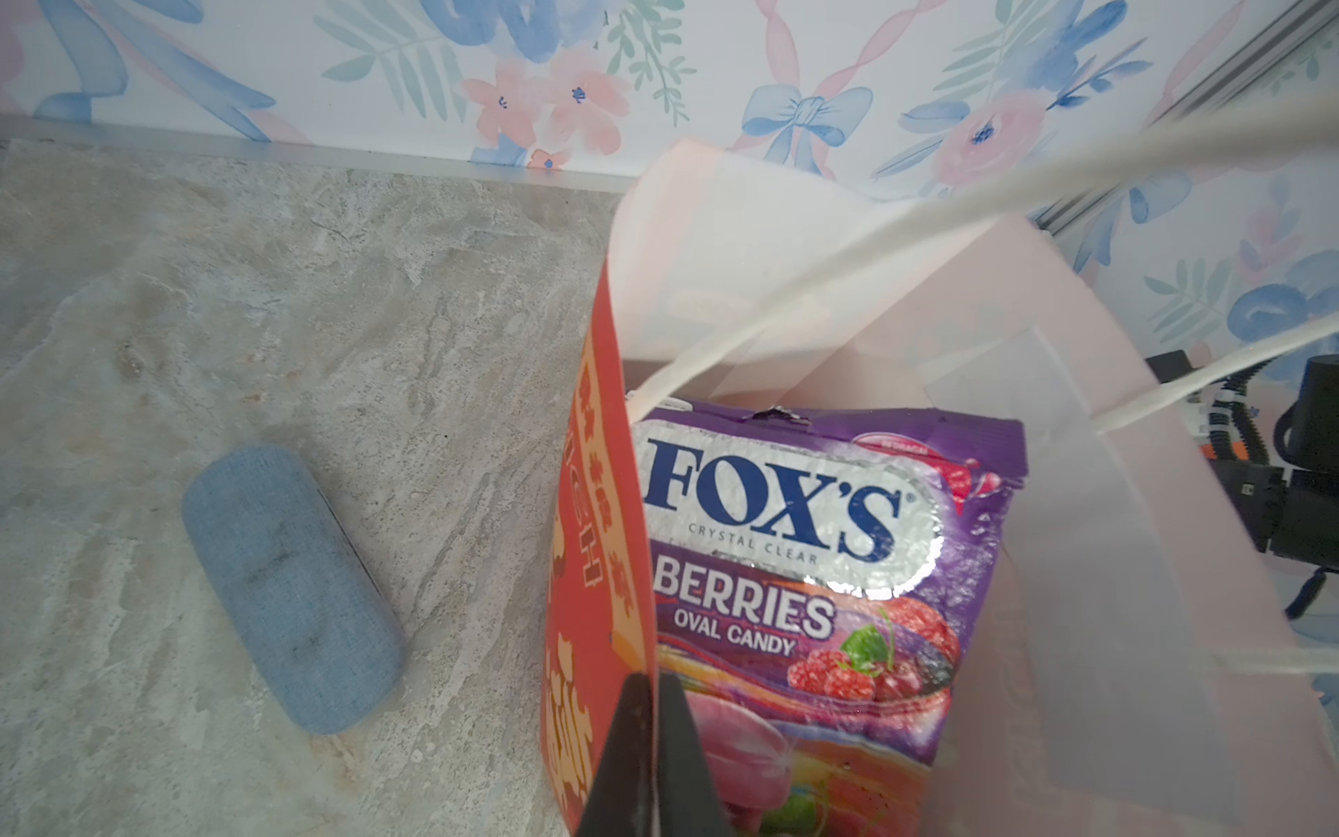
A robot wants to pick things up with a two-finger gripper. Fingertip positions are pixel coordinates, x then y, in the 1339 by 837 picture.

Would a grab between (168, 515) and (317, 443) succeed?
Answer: No

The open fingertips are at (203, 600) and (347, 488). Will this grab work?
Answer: Yes

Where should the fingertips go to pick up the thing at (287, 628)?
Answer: [[223, 638], [377, 540]]

